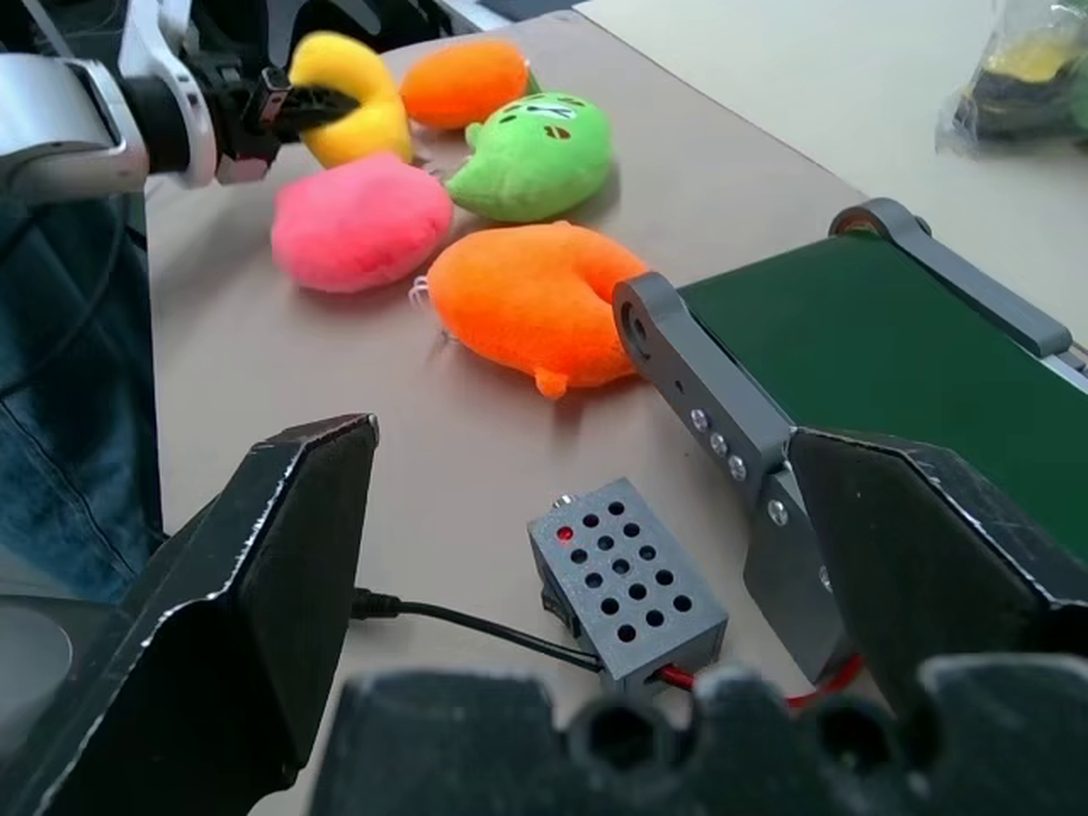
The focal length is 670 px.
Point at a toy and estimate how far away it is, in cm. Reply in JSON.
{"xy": [541, 157], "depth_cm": 36.8}
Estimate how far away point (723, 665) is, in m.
0.217
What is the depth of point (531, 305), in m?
0.284
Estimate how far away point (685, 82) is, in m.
0.517
